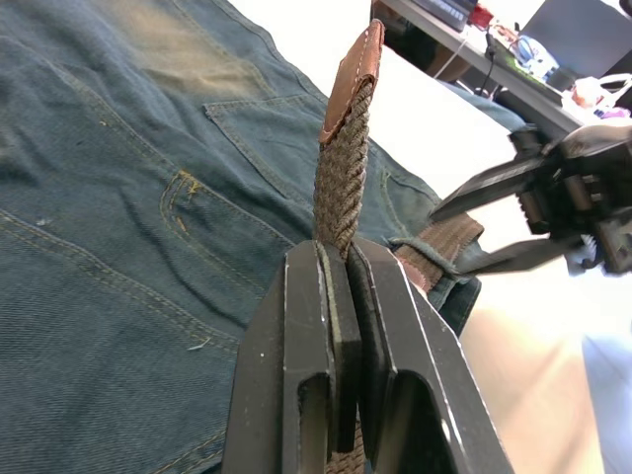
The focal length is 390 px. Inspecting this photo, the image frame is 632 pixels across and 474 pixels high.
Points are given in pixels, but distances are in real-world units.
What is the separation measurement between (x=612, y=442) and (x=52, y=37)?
21.11 inches

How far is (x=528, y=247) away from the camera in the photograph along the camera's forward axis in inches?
9.47

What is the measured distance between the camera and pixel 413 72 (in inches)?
23.74

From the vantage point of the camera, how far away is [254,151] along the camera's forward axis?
0.319 m

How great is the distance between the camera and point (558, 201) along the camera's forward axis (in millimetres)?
228

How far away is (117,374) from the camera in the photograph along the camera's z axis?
175mm

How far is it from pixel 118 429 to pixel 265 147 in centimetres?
23.2

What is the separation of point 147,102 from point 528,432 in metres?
0.364

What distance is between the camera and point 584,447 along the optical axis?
11.82 inches

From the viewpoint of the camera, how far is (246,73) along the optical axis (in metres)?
0.382

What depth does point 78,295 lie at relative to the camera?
18.8 cm

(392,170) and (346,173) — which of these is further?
(392,170)

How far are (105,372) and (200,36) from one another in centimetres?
35.5

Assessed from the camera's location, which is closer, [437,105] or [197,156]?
[197,156]

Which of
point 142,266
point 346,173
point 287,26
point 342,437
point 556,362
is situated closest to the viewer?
point 342,437

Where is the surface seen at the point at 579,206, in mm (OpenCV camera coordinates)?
(150, -18, 219)

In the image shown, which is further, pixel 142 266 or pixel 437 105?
pixel 437 105

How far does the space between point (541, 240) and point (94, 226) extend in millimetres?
263

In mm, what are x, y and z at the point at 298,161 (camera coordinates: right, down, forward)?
(-14, -65, 334)

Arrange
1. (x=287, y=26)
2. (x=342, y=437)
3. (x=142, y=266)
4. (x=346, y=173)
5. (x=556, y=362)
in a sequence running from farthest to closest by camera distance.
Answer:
1. (x=287, y=26)
2. (x=556, y=362)
3. (x=142, y=266)
4. (x=346, y=173)
5. (x=342, y=437)

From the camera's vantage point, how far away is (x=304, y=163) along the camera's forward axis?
1.100 ft

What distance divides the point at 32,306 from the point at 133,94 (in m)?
0.162

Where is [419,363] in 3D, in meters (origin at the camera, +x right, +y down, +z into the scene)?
(0.016, 0.019, 0.058)
